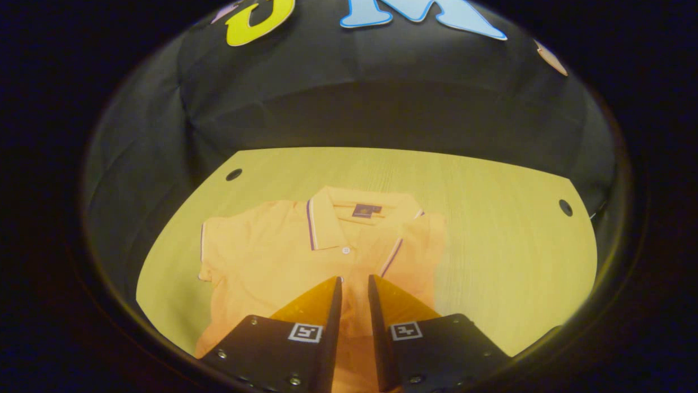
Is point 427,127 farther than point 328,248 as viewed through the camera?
Yes

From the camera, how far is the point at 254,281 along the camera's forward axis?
0.190m

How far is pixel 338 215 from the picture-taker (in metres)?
0.277

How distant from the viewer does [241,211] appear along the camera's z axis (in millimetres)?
322

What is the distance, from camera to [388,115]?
14.79 inches

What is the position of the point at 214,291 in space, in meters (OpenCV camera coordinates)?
(-0.206, 0.161, 0.180)

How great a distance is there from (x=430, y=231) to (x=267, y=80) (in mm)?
570

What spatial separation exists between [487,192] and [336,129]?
0.395 m

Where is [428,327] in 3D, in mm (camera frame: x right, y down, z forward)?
(37, 71, 58)

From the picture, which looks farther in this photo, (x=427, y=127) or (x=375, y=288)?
(x=427, y=127)

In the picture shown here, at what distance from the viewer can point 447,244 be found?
213 mm

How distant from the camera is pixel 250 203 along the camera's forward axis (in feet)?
1.107

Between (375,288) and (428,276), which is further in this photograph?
(428,276)

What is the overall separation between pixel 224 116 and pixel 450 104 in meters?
0.683

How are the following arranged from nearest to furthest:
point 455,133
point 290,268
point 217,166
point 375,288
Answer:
point 375,288 < point 290,268 < point 455,133 < point 217,166

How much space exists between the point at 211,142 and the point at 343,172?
0.559 metres

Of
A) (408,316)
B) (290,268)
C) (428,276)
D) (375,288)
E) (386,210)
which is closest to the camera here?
(408,316)

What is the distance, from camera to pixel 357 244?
0.745 feet

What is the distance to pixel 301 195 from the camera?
33.7cm

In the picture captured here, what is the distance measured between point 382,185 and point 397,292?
0.247 metres

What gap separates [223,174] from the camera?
476 mm

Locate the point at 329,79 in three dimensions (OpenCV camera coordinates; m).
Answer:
(-0.048, -0.318, 0.346)

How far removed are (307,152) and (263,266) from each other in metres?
0.367
